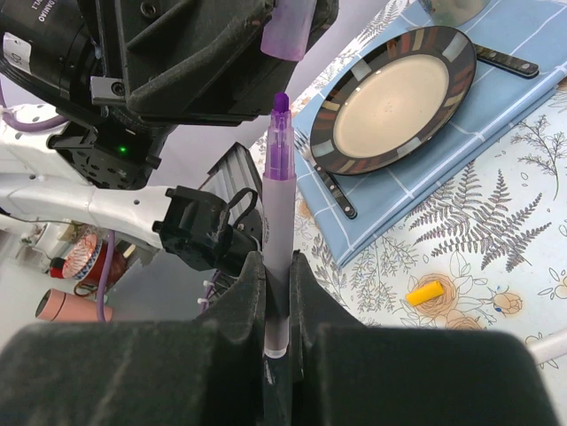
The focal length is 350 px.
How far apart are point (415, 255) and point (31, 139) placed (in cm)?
35.3

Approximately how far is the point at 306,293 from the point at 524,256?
0.249 metres

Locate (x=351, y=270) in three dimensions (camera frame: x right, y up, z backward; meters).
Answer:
(0.073, -0.058, -0.378)

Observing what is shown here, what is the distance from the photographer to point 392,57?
47.2cm

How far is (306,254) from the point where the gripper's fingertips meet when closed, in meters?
0.290

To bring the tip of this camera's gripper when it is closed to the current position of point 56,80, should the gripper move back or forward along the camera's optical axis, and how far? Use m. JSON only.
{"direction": "forward", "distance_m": 0.061}

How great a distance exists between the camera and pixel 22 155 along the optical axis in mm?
303

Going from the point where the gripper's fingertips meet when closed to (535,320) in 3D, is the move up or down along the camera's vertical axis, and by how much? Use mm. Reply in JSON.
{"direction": "down", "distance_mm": 55}

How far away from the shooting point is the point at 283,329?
0.125 metres

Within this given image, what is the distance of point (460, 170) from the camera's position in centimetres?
34.3

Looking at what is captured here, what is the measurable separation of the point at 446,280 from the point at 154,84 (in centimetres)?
27.9

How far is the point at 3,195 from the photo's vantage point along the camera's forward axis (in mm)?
387

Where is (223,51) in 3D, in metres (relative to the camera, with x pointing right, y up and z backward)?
(-0.018, 0.048, -0.101)

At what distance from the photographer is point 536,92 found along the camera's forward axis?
308 mm

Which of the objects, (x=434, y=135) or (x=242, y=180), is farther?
(x=242, y=180)

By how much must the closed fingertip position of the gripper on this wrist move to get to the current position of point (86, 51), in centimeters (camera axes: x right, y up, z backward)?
(-11.7, 11.8, -5.6)

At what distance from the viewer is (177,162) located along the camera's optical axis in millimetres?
720

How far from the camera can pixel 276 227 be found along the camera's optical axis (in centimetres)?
11.6

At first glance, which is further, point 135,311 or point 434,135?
point 135,311

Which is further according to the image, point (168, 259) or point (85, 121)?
point (168, 259)

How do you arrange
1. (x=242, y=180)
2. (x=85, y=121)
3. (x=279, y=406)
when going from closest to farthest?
1. (x=85, y=121)
2. (x=279, y=406)
3. (x=242, y=180)

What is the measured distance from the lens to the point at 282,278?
12.2 centimetres

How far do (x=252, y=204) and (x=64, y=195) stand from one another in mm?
242

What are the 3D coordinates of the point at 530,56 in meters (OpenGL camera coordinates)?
(0.248, 0.161, -0.346)

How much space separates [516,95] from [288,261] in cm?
32.6

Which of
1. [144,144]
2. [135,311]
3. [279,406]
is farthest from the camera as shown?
[135,311]

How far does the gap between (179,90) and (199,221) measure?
0.960ft
